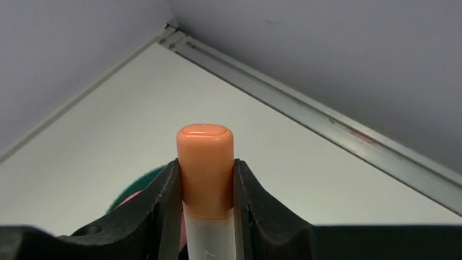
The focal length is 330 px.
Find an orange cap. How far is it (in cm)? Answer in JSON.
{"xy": [205, 145], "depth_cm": 13.3}
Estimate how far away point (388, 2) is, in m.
0.284
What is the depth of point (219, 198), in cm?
14.2
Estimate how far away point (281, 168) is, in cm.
37.1
